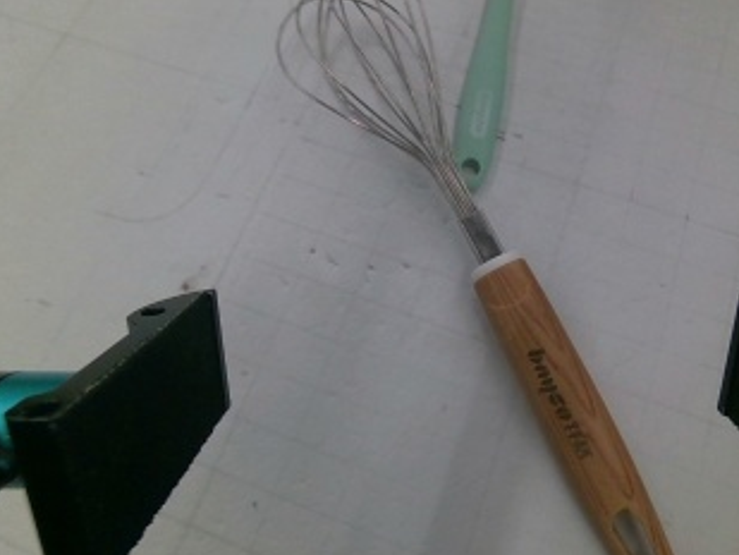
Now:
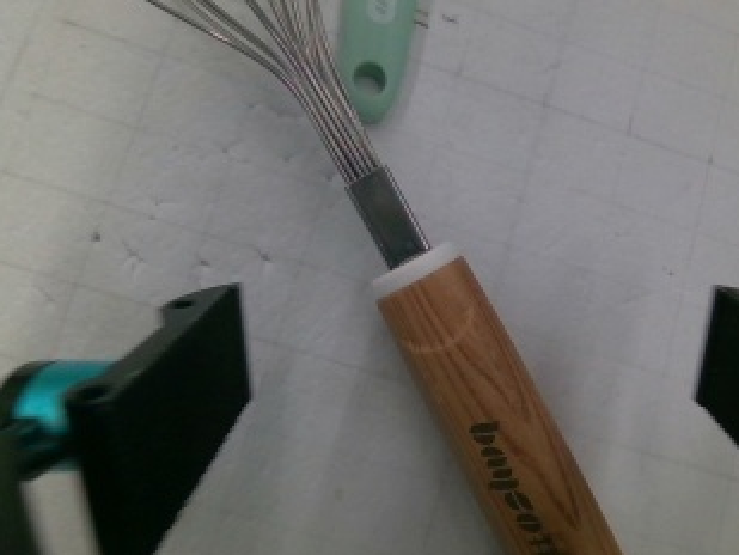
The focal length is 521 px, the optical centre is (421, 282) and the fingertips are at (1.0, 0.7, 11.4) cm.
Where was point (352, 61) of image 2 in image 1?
[461, 157]
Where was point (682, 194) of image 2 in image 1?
[669, 238]
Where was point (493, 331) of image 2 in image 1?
[541, 298]
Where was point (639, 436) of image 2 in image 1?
[643, 389]
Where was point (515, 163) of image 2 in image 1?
[557, 217]
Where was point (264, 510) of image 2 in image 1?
[399, 414]
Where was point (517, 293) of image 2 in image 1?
[559, 292]
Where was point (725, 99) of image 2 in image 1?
[696, 180]
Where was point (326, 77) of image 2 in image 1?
[447, 162]
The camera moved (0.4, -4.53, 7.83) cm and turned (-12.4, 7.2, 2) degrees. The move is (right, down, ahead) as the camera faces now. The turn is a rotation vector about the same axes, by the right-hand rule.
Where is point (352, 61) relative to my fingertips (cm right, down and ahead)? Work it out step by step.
Match in image 1: (461, 157)
Lens distortion: small
Without the rotation = (461, 157) rotated by (12.4, -7.2, -2) degrees = (389, 29)
Shift in x = 389 - 352 = 37 px
Pixels from centre = 389 - 421 = -32 px
Depth = (focal length · move right - pixels from centre · move ahead) / shift = (521 · 0.4 - (-32) · 7.83) / 37 = (208.4 - (-250.56)) / 37 = 458.96 / 37 = 12.4 cm
Right of the camera = (x - centre x) · depth / focal length = (352 - 421) · 12.4 / 521 = -1.6 cm
Down from the camera = (y - centre y) · depth / focal length = (61 - 282) · 12.4 / 521 = -5.3 cm
From the fingertips = (right, down, depth) - fingertips = (-1.6, -5.3, 12.4) - (1.0, 0.7, 11.4) = (-2.6, -6.0, 1.0) cm
Is that point where the fingertips would close? no
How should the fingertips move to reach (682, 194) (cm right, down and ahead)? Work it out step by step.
Match in image 1: (669, 238)
Lens distortion: small
Without the rotation = (669, 238) rotated by (12.4, -7.2, -2) degrees = (598, 118)
Shift in x = 598 - 682 = -84 px
Pixels from centre = 598 - 421 = 177 px
Depth = (focal length · move right - pixels from centre · move ahead) / shift = (521 · 0.4 - 177 · 7.83) / (-84) = (208.4 - 1385.91) / (-84) = -1177.51 / (-84) = 14.0 cm
Right of the camera = (x - centre x) · depth / focal length = (682 - 421) · 14.0 / 521 = 7.0 cm
Down from the camera = (y - centre y) · depth / focal length = (194 - 282) · 14.0 / 521 = -2.4 cm
From the fingertips = (right, down, depth) - fingertips = (7.0, -2.4, 14.0) - (1.0, 0.7, 11.4) = (6.0, -3.1, 2.6) cm
Is that point where the fingertips would close? no
